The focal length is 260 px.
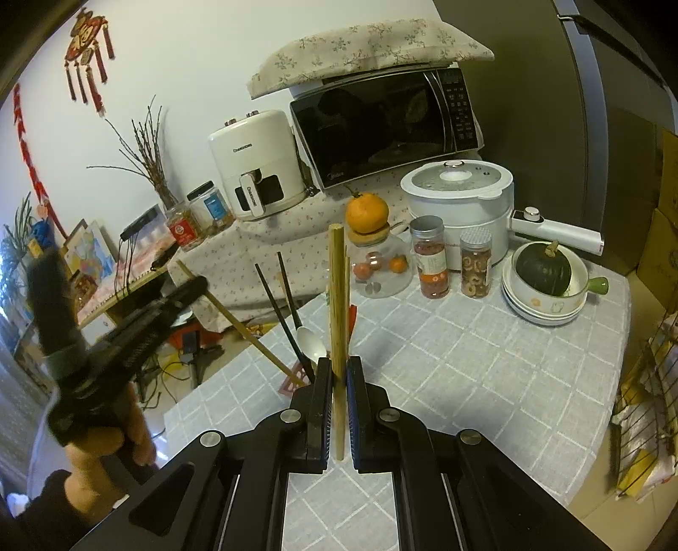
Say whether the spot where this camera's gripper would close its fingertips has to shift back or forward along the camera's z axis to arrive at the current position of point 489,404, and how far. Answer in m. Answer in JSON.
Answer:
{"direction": "forward", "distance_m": 0.165}

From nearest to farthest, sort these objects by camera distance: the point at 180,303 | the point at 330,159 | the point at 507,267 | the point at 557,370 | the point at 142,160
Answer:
1. the point at 180,303
2. the point at 557,370
3. the point at 507,267
4. the point at 330,159
5. the point at 142,160

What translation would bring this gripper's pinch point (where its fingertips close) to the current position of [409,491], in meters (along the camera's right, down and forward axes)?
(0.015, 0.010, -0.081)

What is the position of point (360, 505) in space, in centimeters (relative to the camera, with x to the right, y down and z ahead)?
(2.5, 26.1, 25.1)

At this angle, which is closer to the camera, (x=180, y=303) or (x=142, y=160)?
(x=180, y=303)

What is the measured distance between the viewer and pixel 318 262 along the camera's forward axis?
2.492 feet

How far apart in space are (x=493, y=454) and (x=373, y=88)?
65.6cm

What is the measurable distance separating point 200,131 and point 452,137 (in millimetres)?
835

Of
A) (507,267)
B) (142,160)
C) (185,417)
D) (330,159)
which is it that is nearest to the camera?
(507,267)

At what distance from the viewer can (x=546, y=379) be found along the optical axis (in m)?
0.277

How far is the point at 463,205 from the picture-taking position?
1.266 feet

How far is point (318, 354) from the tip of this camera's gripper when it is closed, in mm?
202

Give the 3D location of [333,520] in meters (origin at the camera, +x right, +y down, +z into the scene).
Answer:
(-0.009, 0.284, 0.242)

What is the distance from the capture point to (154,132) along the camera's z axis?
0.641 meters

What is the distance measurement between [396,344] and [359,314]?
109mm

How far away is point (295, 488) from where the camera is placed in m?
0.290

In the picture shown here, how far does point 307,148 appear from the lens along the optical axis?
21.23 inches

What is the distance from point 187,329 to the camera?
0.898 metres

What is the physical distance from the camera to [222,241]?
2.307 ft

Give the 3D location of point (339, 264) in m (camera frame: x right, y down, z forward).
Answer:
(-0.001, -0.013, 0.100)

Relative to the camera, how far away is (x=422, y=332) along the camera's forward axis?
42.6cm

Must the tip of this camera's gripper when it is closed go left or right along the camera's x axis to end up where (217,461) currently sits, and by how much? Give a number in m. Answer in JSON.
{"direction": "left", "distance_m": 0.036}

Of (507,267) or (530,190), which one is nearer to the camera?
(507,267)

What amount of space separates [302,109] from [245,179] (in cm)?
21.9

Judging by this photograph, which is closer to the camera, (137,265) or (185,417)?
(185,417)

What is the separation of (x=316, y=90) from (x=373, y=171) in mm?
249

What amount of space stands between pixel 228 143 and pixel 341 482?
75.6 centimetres
